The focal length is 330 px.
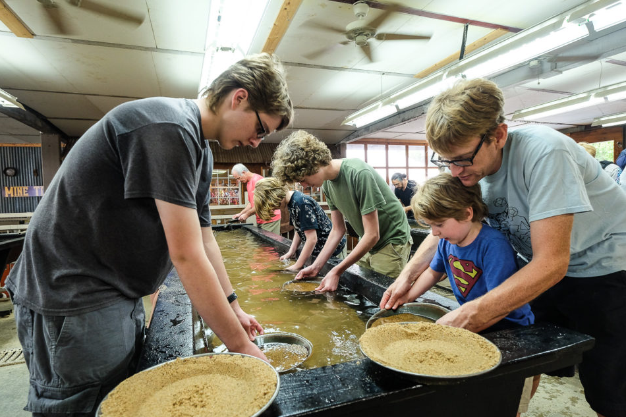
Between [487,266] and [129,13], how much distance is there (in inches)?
169

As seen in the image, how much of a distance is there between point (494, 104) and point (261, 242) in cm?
407

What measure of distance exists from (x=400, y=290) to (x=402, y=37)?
385cm

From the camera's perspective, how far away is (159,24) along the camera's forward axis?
3.95 meters

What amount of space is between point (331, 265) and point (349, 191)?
0.65m

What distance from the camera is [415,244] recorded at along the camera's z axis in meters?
5.80

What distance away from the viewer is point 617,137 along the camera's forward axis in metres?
10.5

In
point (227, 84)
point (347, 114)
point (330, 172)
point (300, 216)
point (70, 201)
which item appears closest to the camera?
point (70, 201)

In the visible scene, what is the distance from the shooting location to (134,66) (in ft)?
16.8

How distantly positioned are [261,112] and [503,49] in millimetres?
3428

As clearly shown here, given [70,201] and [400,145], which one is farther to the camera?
[400,145]

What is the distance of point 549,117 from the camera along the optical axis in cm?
975

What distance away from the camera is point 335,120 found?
9.11 metres

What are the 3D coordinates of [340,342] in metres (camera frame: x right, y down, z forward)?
(0.14, 0.66, 1.62)

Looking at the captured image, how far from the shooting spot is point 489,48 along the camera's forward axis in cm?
360

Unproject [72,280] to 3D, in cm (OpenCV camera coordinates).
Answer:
(-71, 21, 99)

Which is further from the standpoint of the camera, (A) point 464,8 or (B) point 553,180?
(A) point 464,8

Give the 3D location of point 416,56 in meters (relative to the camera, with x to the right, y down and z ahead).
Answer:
(1.58, -2.30, 5.02)

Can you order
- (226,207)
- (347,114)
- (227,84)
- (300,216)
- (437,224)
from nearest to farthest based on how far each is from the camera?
1. (227,84)
2. (437,224)
3. (300,216)
4. (347,114)
5. (226,207)

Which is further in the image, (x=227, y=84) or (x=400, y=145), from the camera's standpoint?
(x=400, y=145)

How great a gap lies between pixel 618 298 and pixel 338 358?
1.14m

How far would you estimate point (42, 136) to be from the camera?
28.5ft

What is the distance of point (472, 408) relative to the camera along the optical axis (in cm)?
102
